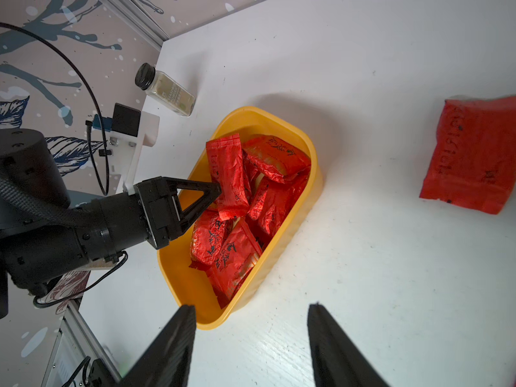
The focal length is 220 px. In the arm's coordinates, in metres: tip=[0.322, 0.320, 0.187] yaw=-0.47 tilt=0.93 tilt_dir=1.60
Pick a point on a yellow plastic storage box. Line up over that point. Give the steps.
Yellow plastic storage box: at (249, 121)
Where the gripper would land: (338, 288)
Offset right in the image ≈ -0.082 m
Offset up in the image ≈ 0.196 m
Image right, in the arm's axes = (cos(yaw), sin(yaw)) = (cos(-0.47), sin(-0.47)) = (0.892, -0.453)
Image up, in the arm's axes = (-sin(yaw), cos(yaw)) = (0.453, 0.892)
Move = offset right × image right + offset up × image up = -0.082 × (0.892, -0.453) + 0.196 × (0.453, 0.892) = (0.016, 0.212) m
Goal = tip + move = (0.322, 0.320) + (0.016, 0.212) = (0.338, 0.532) m
Length of the move = √(0.016² + 0.212²) = 0.213 m
Lined up to begin with (within 0.02 m)? 0.213 ≥ 0.02, so no
